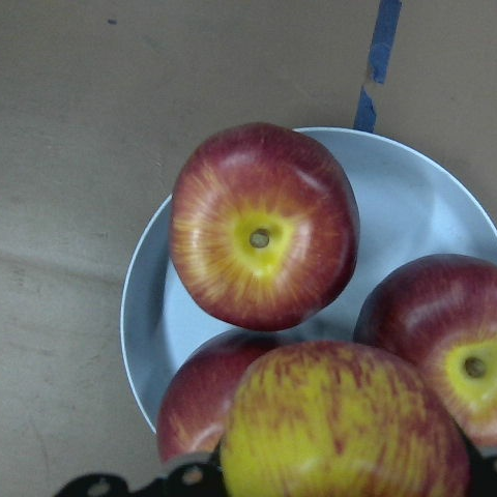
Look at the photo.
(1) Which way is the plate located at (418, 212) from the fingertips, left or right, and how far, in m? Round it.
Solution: 0.04 m to the right
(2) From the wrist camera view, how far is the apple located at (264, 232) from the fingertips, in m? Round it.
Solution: 0.07 m
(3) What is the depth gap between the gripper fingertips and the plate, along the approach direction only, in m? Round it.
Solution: 0.07 m
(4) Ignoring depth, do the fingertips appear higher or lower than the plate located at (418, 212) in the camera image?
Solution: lower
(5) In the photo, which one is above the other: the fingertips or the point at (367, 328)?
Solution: the point at (367, 328)
